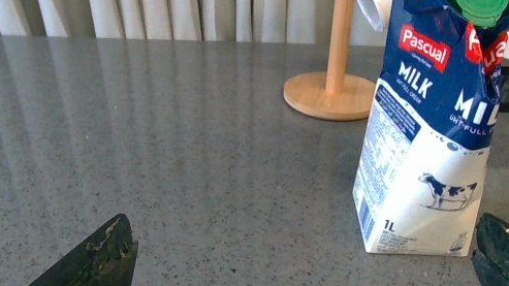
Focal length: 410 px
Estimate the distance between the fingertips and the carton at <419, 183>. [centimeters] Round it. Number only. 17
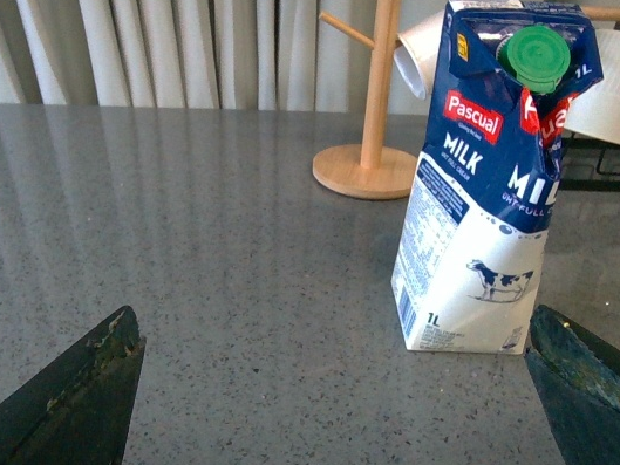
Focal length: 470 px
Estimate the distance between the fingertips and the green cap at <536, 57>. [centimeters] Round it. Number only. 18
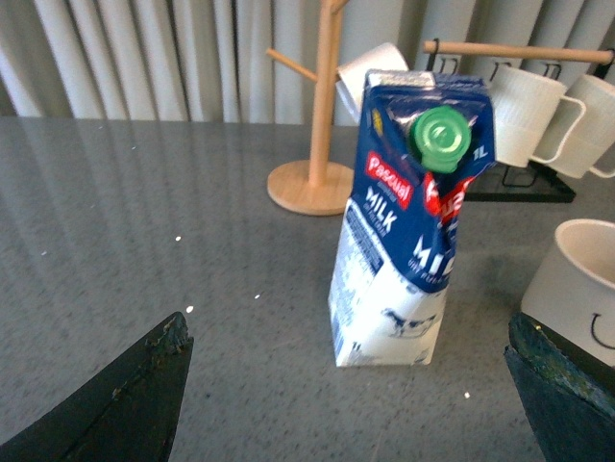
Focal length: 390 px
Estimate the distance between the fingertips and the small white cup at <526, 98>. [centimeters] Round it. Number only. 43
